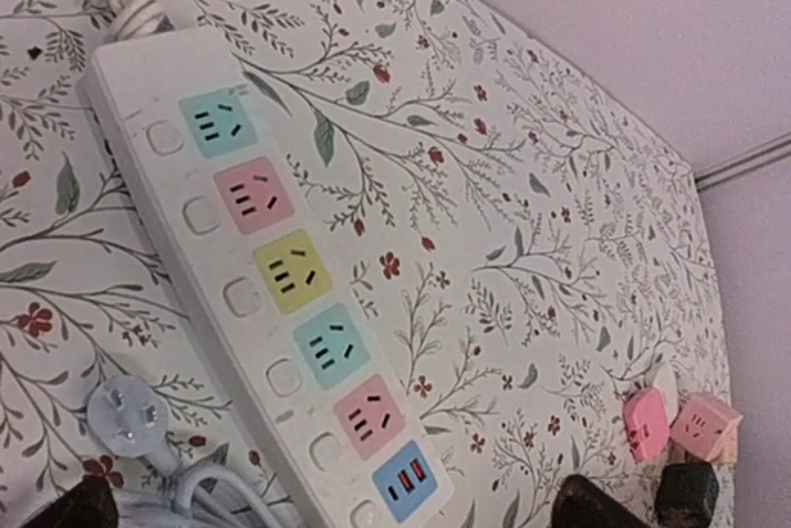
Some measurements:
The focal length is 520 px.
Question: On which side of the plug at pixel (126, 412) does the gripper appear in the picture, right or left?
A. right
B. left
Answer: A. right

Question: gripper needs to line up with the power strip at pixel (292, 351) — move left or right?
A. right
B. left
Answer: B. left

Question: i'm wondering: would 60 mm forward leave the fingertips short of the plug at pixel (126, 412)?
A. No
B. Yes
Answer: B. Yes

